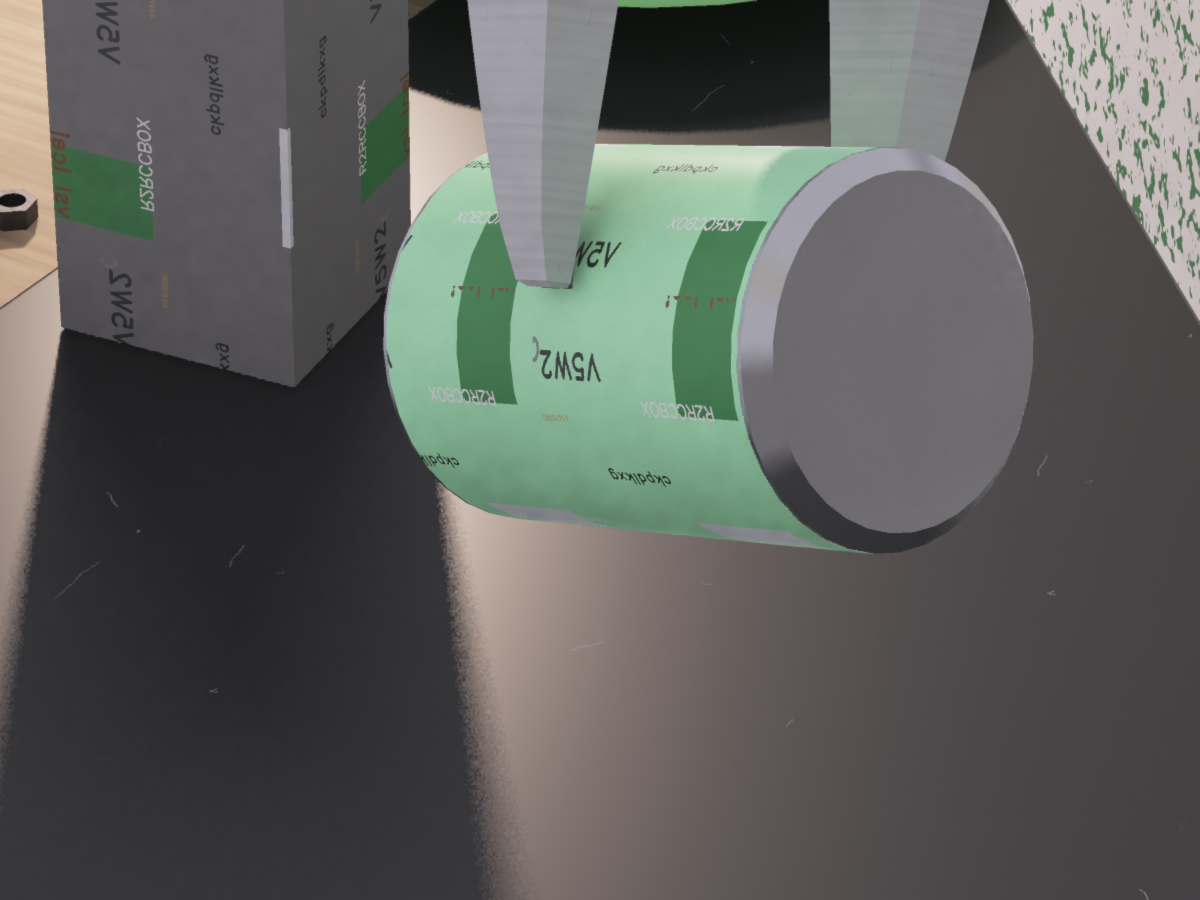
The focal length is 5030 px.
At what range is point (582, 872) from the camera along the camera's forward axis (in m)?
1.224

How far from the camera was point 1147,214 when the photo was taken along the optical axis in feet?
5.916

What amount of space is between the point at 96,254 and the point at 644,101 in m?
0.212

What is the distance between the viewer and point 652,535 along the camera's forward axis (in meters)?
1.348

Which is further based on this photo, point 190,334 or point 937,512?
point 190,334

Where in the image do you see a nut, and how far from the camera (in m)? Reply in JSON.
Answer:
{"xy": [17, 209], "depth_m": 1.476}

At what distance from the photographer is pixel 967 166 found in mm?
1517

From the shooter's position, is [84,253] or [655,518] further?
[84,253]

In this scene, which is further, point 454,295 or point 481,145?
point 481,145

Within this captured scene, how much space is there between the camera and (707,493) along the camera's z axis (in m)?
0.914

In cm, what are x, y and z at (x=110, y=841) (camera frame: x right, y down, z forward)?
(-12.0, 9.6, 123.3)

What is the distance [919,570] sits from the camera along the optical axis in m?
1.335

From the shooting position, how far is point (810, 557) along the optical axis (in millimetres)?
1340

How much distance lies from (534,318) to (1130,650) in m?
0.408

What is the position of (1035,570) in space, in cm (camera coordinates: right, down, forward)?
(11.6, 3.2, 133.5)

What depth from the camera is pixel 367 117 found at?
4.625 feet

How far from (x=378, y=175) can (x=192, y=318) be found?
0.222ft

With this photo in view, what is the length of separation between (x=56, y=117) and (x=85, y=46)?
1.06 inches
